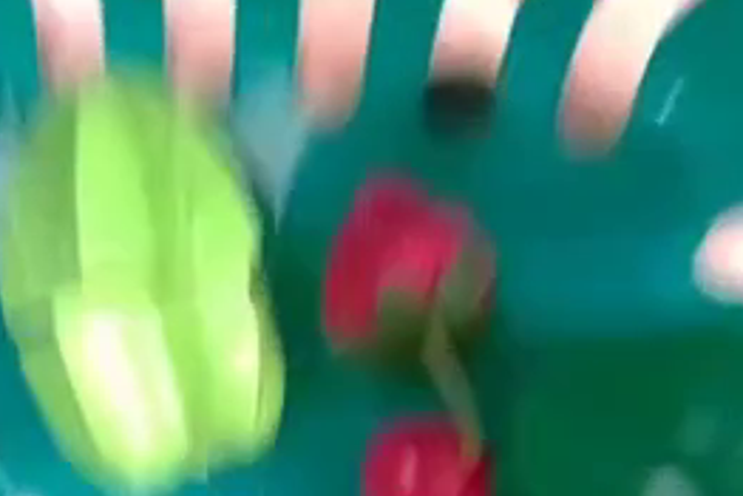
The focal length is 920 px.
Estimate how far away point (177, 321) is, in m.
0.148
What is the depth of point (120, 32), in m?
0.180
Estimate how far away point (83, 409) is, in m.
0.147
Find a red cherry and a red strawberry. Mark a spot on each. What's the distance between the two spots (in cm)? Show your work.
Red cherry: at (421, 466), depth ≈ 17.5 cm
Red strawberry: at (409, 273), depth ≈ 15.7 cm
Gap across the image ≈ 3.5 cm
Depth gap = 17.5 − 15.7 = 1.8 cm
Total distance = √(gap across the image² + depth gap²) = √(3.5² + 1.8²) = 3.9 cm
